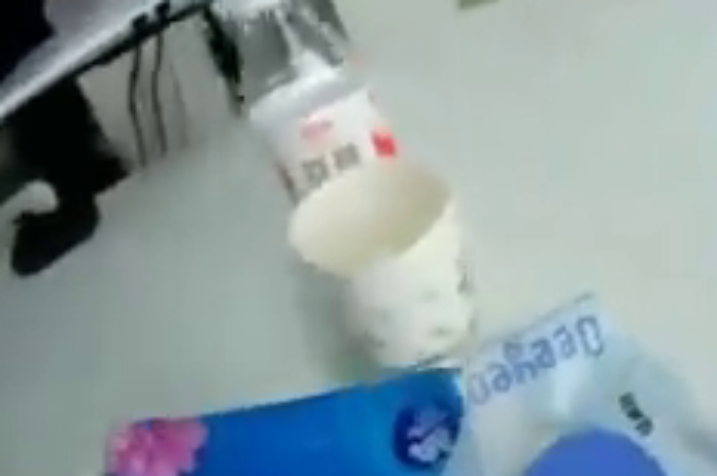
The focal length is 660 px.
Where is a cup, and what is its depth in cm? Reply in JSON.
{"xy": [378, 227], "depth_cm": 25.1}
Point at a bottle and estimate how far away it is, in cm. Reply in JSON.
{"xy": [316, 115], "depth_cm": 26.5}
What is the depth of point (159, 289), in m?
0.428
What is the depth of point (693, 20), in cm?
49.1
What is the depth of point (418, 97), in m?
0.520
